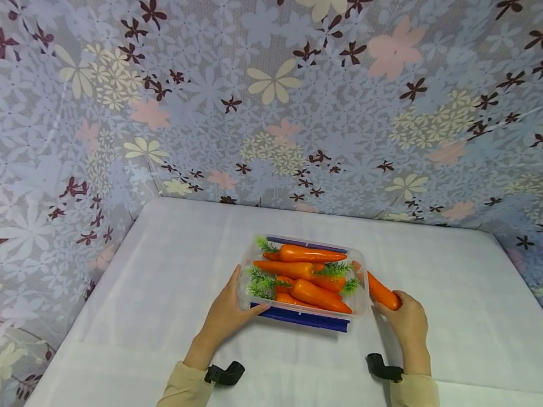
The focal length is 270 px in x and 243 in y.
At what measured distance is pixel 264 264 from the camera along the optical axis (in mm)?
628

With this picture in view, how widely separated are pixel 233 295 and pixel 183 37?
492 millimetres

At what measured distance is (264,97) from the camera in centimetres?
49.3

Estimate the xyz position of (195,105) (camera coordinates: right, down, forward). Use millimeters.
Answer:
(-147, -211, 526)

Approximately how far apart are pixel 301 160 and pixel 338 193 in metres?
0.16

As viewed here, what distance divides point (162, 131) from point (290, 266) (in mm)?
429

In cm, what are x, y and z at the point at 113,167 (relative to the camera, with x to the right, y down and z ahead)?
(-34.2, -8.5, 58.7)

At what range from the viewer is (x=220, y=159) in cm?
64.7

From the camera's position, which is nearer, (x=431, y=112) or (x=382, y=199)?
(x=431, y=112)

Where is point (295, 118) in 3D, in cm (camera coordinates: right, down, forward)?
(4.6, -18.1, 52.3)

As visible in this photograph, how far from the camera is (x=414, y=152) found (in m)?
0.59

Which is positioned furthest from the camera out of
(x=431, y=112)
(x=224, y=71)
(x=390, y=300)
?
(x=390, y=300)

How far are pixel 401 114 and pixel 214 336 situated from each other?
55.1cm

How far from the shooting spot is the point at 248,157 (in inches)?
24.82

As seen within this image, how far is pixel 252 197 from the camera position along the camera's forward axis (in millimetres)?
781

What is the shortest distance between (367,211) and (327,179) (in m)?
0.19

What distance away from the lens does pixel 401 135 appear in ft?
1.79

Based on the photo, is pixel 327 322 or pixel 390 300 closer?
pixel 327 322

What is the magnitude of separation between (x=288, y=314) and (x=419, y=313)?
0.822ft

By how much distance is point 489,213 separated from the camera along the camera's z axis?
74.7cm

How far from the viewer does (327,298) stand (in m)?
0.56

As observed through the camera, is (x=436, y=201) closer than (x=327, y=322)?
No

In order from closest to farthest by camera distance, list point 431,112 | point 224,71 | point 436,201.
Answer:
1. point 224,71
2. point 431,112
3. point 436,201
